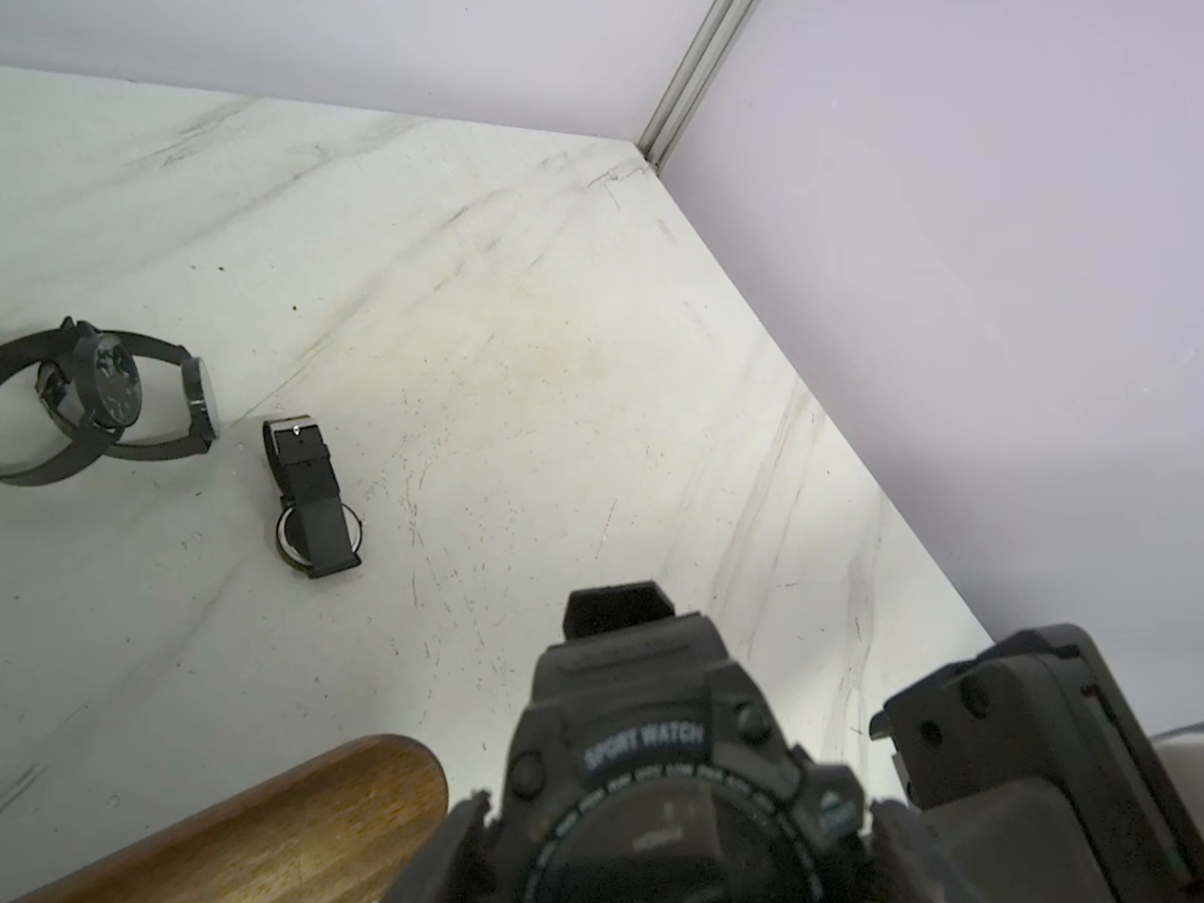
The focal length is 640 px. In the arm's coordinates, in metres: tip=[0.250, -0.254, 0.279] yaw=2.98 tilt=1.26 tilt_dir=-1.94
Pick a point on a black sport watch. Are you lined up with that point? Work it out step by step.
Black sport watch: at (656, 860)
Where the gripper would land, going straight down: (686, 837)
Error right in the image ≈ -0.011 m
Error up in the image ≈ -0.007 m
Image right, in the arm's axes = (cos(yaw), sin(yaw)) = (cos(2.98), sin(2.98)) = (-0.987, 0.161)
Image up, in the arm's axes = (-sin(yaw), cos(yaw)) = (-0.161, -0.987)
Move = error right × image right + error up × image up = -0.011 × (-0.987, 0.161) + (-0.007) × (-0.161, -0.987) = (0.012, 0.005) m
New position = tip + move = (0.250, -0.254) + (0.012, 0.005) = (0.262, -0.249) m
Distance to move = √(0.012² + 0.005²) = 0.013 m
Lined up (within 0.02 m)? 0.013 < 0.02, so yes
